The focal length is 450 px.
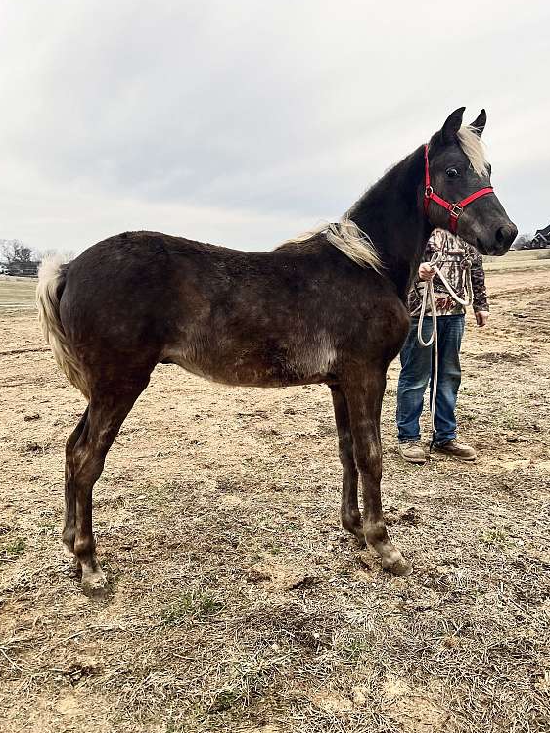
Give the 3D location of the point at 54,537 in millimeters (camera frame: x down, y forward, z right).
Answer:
(1335, 3497, -1723)

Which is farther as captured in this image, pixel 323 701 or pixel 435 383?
pixel 435 383

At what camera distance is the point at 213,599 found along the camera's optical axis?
2841 millimetres

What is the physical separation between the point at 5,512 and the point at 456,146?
461cm

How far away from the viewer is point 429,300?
4.72 metres

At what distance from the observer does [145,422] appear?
612 centimetres

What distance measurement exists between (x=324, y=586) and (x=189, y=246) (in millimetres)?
2441

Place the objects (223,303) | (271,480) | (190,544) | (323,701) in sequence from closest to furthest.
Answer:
(323,701) < (223,303) < (190,544) < (271,480)

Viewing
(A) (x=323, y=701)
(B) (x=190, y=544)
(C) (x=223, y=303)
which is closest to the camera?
(A) (x=323, y=701)

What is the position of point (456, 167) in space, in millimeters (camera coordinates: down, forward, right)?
(-1419, 3223, 1295)

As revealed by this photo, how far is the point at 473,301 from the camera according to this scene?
16.2ft

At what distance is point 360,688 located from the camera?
2.21 m

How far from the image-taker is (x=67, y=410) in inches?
256

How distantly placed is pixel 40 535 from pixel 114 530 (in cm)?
54

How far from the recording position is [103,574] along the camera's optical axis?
2997 mm

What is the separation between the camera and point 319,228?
11.3ft

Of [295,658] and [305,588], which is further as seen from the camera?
[305,588]

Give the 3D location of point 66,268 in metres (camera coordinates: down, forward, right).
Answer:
(-0.68, 3.08, -1.44)

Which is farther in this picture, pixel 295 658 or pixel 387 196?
pixel 387 196

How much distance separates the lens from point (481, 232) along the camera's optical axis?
3.17m

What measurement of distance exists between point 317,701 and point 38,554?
2249 millimetres

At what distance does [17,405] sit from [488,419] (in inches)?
265

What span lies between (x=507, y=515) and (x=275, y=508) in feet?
6.39
